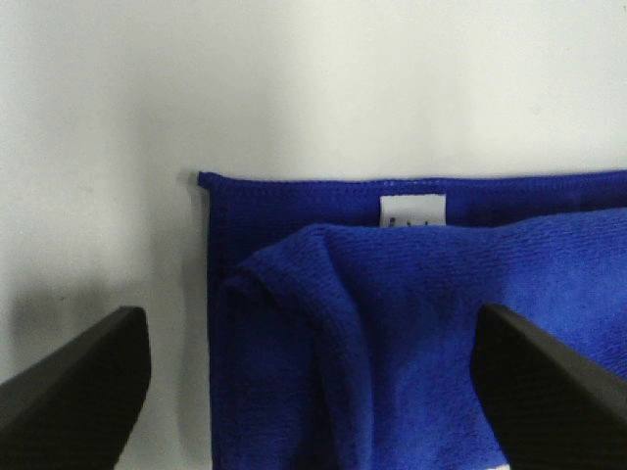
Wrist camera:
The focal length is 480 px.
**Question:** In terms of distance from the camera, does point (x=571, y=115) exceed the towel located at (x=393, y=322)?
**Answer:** Yes

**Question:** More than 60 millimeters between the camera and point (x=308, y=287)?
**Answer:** Yes

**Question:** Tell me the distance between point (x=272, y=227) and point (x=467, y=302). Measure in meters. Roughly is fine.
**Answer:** ~0.06 meters

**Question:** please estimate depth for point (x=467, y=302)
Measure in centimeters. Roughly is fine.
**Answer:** ~14 centimeters

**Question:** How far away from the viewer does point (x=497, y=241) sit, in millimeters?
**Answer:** ~148 millimeters

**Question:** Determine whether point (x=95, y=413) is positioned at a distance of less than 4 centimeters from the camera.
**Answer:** No

